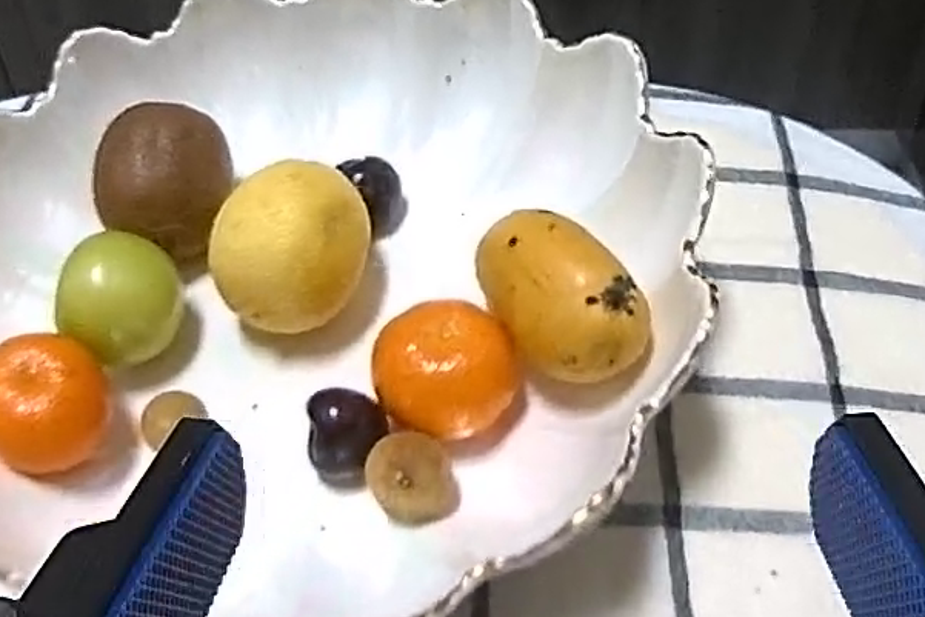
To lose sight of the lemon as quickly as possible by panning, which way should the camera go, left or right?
Right.
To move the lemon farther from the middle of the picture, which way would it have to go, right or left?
Left.
